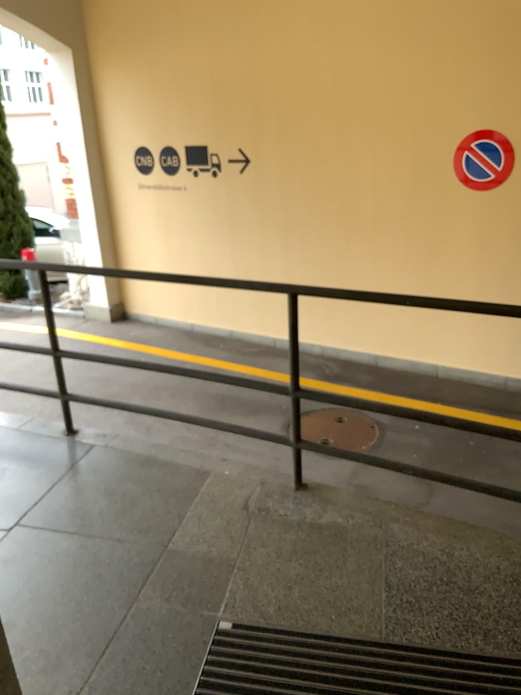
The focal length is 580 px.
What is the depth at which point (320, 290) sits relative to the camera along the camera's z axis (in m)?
2.22

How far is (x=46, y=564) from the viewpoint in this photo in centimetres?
219

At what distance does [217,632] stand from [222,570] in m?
0.28

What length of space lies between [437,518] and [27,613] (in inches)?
61.9

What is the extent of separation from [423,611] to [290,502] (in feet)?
2.41

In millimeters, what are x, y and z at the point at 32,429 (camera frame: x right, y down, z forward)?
(-1260, 495, 3240)

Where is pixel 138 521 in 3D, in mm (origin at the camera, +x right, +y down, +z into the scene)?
(-502, 752, 2418)

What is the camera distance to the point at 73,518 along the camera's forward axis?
2.45m

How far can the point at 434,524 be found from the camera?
2.32 metres

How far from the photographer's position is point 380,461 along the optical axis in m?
2.21

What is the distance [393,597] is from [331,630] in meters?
0.26

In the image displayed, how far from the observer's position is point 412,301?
223cm

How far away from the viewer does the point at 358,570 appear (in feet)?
6.91

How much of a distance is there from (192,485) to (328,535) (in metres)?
0.68

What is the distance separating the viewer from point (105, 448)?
3.01 meters

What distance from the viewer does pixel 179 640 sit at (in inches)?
73.2

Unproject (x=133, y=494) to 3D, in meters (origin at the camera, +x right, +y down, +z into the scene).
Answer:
(-0.56, 0.69, 2.60)
